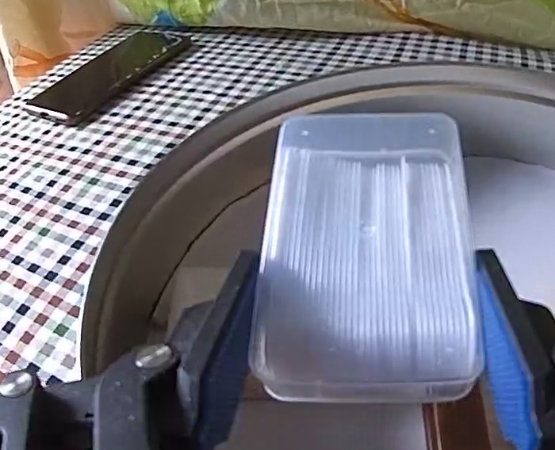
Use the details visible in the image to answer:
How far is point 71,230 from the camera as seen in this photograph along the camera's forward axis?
255mm

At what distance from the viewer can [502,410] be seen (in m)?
0.08

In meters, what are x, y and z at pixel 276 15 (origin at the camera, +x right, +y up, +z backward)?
(-0.005, 0.192, -0.419)

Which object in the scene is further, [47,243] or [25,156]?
[25,156]

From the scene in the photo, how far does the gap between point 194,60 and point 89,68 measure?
0.325 ft

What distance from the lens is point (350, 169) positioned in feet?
0.42

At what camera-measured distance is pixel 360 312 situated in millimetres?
107

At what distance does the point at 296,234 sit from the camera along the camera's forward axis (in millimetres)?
120

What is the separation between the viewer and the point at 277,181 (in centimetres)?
12.9

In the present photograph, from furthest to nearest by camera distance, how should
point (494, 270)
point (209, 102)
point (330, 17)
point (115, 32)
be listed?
point (115, 32), point (330, 17), point (209, 102), point (494, 270)

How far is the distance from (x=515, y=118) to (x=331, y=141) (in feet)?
0.50

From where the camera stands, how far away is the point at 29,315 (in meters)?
0.21

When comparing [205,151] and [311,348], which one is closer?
[311,348]

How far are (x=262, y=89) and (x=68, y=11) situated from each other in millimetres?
314

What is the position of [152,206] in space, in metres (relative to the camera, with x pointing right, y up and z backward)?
(-0.048, 0.006, -0.181)

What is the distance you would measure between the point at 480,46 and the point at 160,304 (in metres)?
0.36

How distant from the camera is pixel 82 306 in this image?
0.431 ft

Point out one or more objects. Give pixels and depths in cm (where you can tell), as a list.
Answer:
- clear plastic box [366, 256]
- large round metal tray [127, 232]: 16.6 cm
- black phone [111, 78]: 38.0 cm
